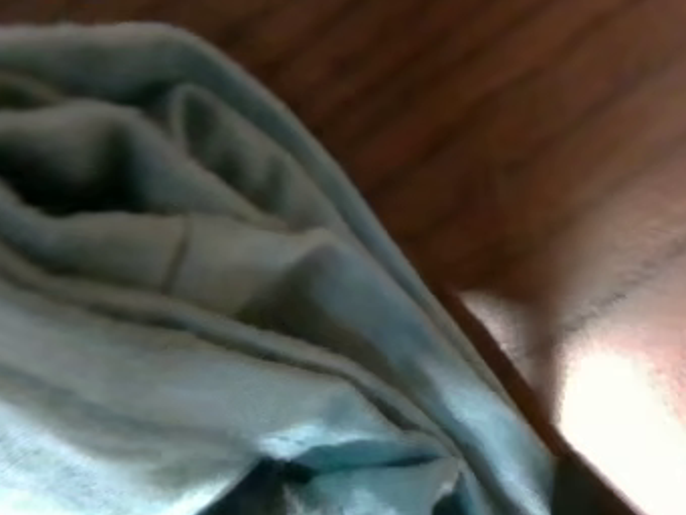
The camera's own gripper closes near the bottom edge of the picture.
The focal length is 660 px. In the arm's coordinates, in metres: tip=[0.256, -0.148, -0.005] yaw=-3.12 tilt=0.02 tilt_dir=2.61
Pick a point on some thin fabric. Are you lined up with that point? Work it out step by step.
Thin fabric: pixel (118, 338)
Where the gripper would land: (412, 508)
Offset right in the picture ≈ -0.034 m
Offset up in the picture ≈ 0.033 m
Picture right, in the arm's axes = (cos(yaw), sin(yaw)) = (cos(-3.12), sin(-3.12)) = (-1.000, -0.022)
Picture up, in the arm's axes = (-sin(yaw), cos(yaw)) = (0.022, -1.000)
Move = offset right × picture right + offset up × picture up = -0.034 × (-1.000, -0.022) + 0.033 × (0.022, -1.000) = (0.035, -0.032) m
New position = tip + move = (0.256, -0.148) + (0.035, -0.032) = (0.291, -0.180) m
Distance to move = √(0.035² + (-0.032)²) = 0.047 m
Lined up (within 0.02 m)? 0.047 ≥ 0.02, so no
